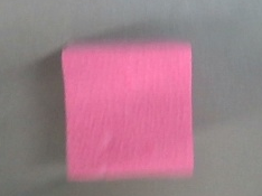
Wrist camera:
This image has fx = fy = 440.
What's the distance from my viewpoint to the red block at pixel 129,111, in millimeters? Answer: around 199 mm
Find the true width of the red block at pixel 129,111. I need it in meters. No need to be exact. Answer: around 0.06 m
